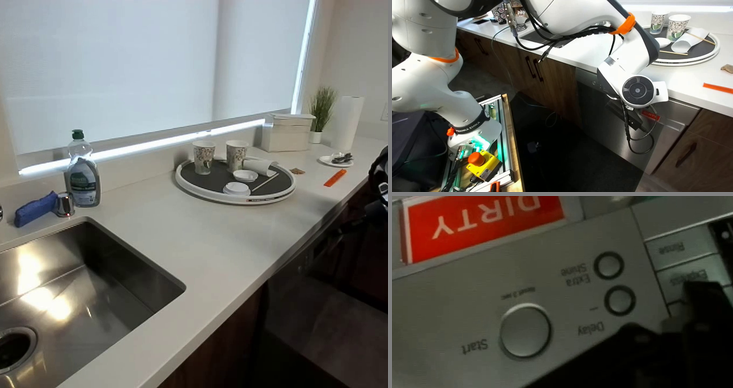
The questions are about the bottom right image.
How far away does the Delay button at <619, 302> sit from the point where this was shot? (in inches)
approx. 7 inches
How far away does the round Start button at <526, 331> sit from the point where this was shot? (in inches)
approx. 7 inches
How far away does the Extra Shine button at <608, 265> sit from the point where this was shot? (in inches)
approx. 7 inches
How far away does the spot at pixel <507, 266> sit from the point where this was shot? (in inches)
approx. 8 inches
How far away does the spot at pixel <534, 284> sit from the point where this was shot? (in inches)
approx. 7 inches
